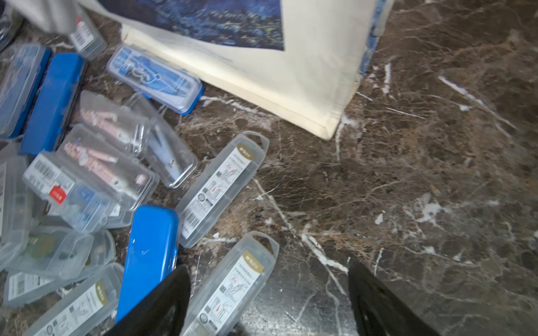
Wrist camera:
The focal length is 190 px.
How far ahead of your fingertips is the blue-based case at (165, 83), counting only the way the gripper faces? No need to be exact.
21 cm
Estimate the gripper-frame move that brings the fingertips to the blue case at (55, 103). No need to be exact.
left: 32 cm, up: 4 cm, forward: 22 cm
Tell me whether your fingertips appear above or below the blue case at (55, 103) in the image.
below
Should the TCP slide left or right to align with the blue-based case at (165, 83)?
left
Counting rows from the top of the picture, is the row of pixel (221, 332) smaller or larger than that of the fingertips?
larger
